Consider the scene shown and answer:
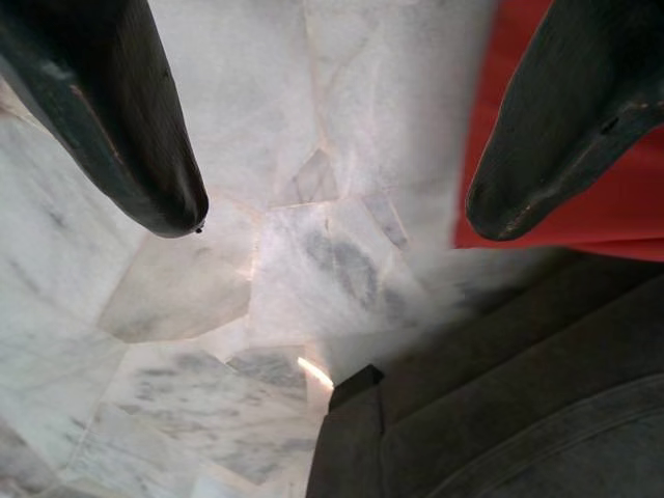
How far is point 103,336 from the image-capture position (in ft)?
2.918

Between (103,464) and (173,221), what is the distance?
1.320 metres

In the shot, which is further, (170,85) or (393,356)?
(393,356)

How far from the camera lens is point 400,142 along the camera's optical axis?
68.8 centimetres

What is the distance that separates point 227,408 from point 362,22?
2.879ft

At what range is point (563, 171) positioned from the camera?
0.222 ft

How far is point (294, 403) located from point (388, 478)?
0.398 meters

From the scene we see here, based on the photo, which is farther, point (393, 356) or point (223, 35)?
point (393, 356)

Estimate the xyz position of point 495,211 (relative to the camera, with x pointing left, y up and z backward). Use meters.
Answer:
(-0.035, 0.008, -0.089)

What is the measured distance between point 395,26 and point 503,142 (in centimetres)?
60.9

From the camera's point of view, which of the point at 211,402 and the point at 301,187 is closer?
the point at 301,187

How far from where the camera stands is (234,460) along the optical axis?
1083mm

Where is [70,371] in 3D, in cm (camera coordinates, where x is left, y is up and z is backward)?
(61.8, -29.2, -93.9)

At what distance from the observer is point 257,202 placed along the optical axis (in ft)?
2.428

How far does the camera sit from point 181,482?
1.136 meters

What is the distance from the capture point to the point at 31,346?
90.6 cm

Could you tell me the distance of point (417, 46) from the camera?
621 millimetres

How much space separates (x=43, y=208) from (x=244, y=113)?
435 millimetres

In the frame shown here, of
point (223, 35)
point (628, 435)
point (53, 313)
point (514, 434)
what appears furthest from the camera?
point (53, 313)

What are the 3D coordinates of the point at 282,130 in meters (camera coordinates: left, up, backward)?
(0.087, 0.195, -0.680)

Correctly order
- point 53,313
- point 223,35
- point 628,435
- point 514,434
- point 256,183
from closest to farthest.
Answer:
point 628,435 < point 514,434 < point 223,35 < point 256,183 < point 53,313

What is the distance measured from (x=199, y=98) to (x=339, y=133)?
0.769 feet

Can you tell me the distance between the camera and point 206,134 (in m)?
0.683
